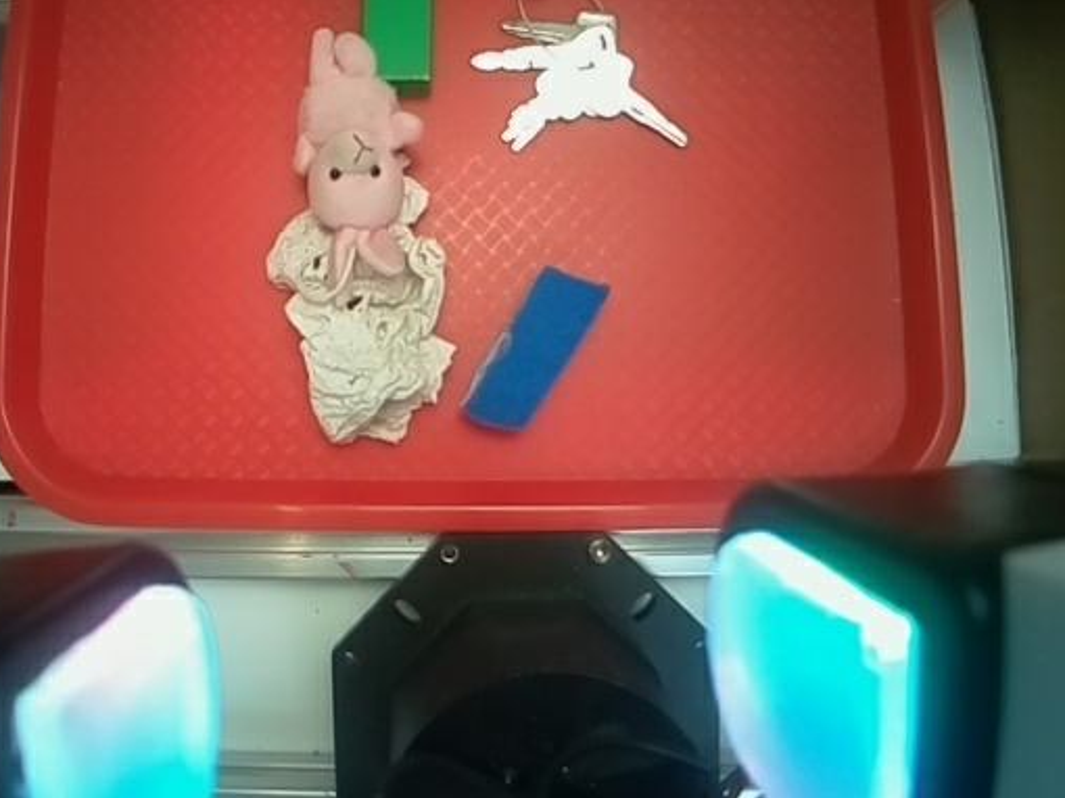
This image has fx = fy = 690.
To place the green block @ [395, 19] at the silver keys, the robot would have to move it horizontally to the right in the image.
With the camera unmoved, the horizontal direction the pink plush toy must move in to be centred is right.
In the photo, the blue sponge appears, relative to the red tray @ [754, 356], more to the left.
